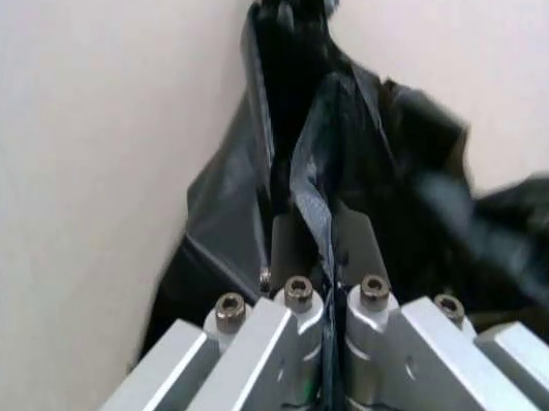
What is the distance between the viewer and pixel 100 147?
0.302 m

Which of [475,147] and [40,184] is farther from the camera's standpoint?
[475,147]

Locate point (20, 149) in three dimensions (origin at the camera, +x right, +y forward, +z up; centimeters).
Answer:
(-21.0, 28.2, 3.5)

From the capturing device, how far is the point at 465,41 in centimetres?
44.3

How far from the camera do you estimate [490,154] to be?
48.5cm

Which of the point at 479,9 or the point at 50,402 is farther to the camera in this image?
the point at 479,9

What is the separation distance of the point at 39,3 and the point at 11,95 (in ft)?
0.197

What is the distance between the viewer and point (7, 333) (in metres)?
0.294

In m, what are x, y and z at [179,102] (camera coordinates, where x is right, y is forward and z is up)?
(-0.090, 0.322, 0.074)

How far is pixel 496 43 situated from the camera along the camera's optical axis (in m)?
0.464

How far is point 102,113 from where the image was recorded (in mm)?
300

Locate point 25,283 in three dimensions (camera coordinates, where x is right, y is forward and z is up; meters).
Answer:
(-0.214, 0.294, -0.050)

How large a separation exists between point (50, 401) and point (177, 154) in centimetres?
20.6

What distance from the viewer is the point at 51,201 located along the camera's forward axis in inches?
11.58

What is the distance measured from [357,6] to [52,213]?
34.8 centimetres

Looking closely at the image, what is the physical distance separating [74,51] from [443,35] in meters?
0.421

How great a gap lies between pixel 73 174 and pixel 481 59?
0.512 meters

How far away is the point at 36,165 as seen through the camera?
0.287 metres

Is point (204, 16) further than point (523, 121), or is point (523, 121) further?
point (523, 121)

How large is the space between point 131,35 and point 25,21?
7.8 centimetres

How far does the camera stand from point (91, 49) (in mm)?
291
